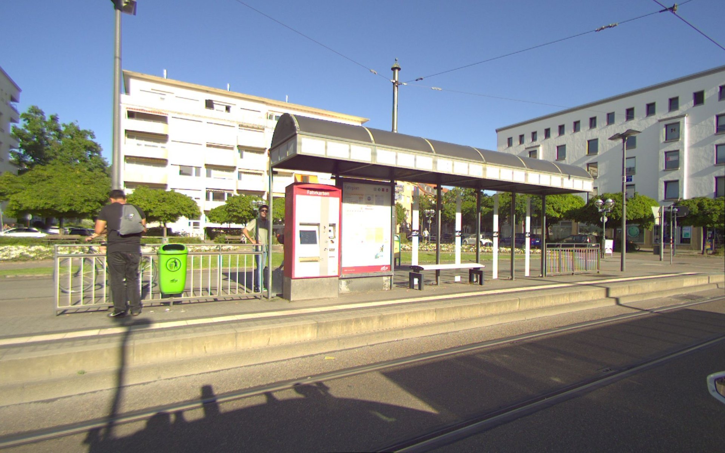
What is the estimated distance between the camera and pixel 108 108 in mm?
5354

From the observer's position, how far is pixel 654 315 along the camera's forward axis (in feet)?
22.4

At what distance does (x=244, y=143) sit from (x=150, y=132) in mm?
10727

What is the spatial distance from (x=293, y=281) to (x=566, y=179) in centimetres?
686

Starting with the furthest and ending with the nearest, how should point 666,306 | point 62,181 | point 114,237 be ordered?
point 62,181 > point 666,306 > point 114,237

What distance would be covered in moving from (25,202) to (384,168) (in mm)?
29358

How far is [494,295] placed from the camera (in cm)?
666

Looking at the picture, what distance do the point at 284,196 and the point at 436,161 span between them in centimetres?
277

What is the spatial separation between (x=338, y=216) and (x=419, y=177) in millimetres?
2482

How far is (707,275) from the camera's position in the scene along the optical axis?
11572 millimetres

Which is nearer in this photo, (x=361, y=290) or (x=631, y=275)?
(x=361, y=290)

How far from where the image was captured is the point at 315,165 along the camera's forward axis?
701 centimetres

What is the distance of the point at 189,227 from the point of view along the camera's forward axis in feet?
131

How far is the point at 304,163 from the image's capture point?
6.86 meters

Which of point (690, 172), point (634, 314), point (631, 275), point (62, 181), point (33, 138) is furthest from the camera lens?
point (33, 138)

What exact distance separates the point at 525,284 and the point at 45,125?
79651mm

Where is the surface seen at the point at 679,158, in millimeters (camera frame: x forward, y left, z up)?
(39945, -33724, 7263)

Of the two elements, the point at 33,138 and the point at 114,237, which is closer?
the point at 114,237

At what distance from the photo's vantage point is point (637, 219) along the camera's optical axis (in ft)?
116

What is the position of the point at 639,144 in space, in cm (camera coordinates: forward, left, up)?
(4336, -3193, 951)

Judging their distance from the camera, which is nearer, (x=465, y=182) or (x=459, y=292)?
(x=459, y=292)

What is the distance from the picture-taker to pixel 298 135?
538 centimetres

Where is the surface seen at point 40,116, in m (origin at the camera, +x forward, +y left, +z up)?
(59.73, 52.11, 17.48)
